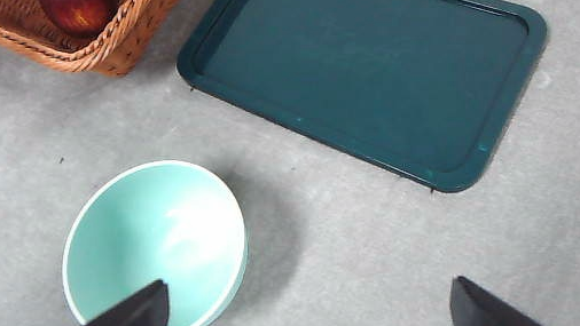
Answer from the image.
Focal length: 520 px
1. How much should the hand move in the plane normal to the approach direction to point right at the dark teal tray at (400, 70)?
7.1 cm right, 0.0 cm up
2. For alignment with the teal bowl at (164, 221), would you move the gripper left or right?
left
3. how far do the fingers have to go forward to get to the dark teal tray
29.8 cm
4. Suppose you drive the end effector forward by 50 cm. Would you still come up short of the teal bowl? (Y/N)
N
